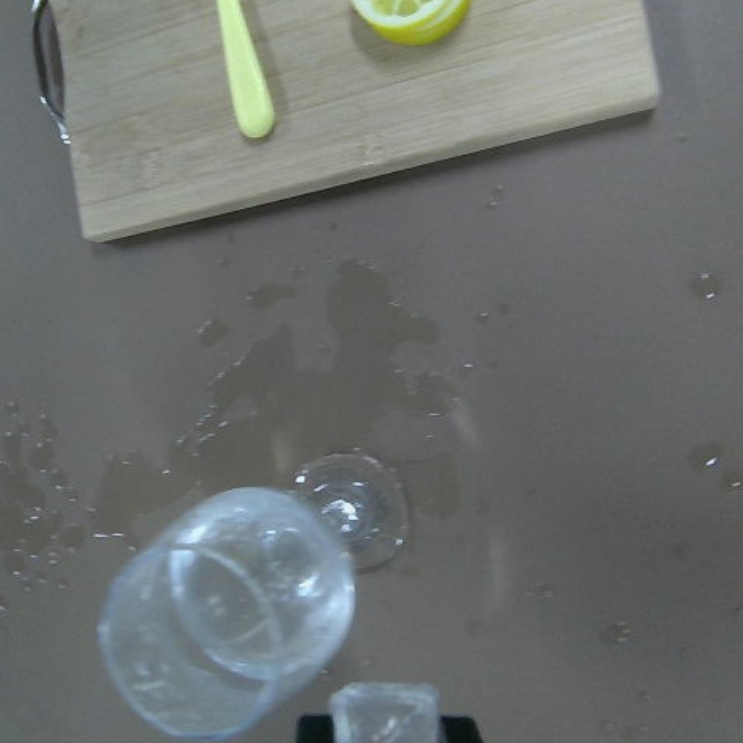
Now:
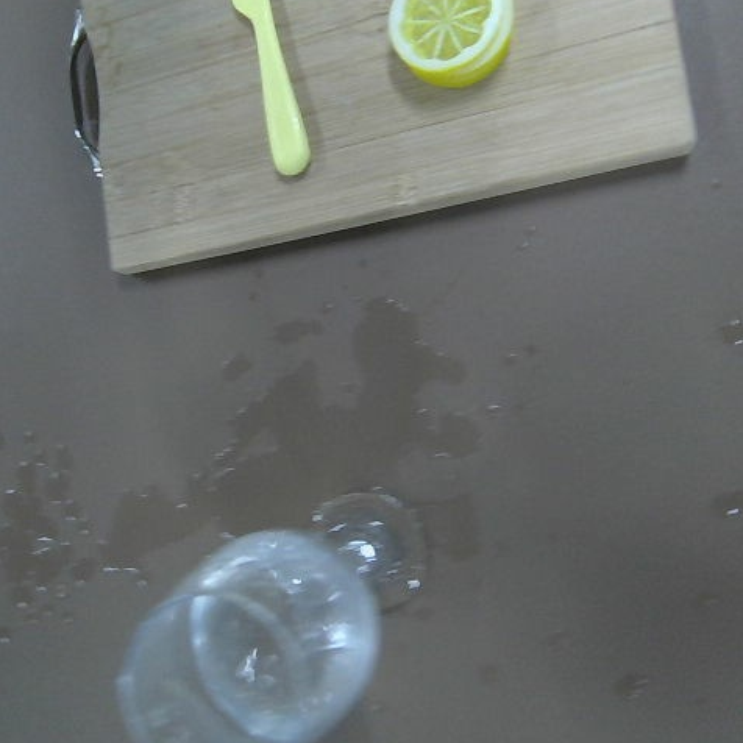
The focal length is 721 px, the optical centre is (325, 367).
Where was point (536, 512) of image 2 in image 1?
[508, 464]
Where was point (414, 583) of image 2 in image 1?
[397, 540]
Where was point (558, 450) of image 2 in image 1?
[528, 403]
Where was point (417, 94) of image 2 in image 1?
[380, 52]
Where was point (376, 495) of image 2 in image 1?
[356, 456]
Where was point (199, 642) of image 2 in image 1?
[177, 594]
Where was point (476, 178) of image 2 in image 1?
[443, 137]
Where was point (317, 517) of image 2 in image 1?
[300, 479]
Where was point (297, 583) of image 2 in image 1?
[270, 537]
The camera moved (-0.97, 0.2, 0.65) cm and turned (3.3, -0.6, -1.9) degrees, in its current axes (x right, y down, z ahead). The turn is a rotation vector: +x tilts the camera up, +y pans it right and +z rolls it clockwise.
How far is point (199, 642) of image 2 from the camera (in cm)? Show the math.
Same point in image 1: (177, 594)
Lens distortion: small
Corrected for the turn = (177, 594) rotated by (-3.3, 0.6, 1.9) degrees = (174, 635)
Shift in x = 174 − 199 = -25 px
Pixels from centre = 174 − 325 = -151 px
Depth = (focal length × move right − pixels from centre × move ahead) ÷ shift = (721 × (-0.97) − (-151) × 0.65) ÷ (-25) = (-699.37 − (-98.15)) ÷ (-25) = -601.22 ÷ (-25) = 24.0 cm
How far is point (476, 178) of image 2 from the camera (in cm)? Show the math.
Same point in image 1: (443, 137)
Lens distortion: small
Corrected for the turn = (443, 137) rotated by (-3.3, 0.6, 1.9) degrees = (456, 186)
Shift in x = 456 − 476 = -20 px
Pixels from centre = 456 − 325 = 131 px
Depth = (focal length × move right − pixels from centre × move ahead) ÷ shift = (721 × (-0.97) − 131 × 0.65) ÷ (-20) = (-699.37 − 85.15) ÷ (-20) = -784.52 ÷ (-20) = 39.2 cm
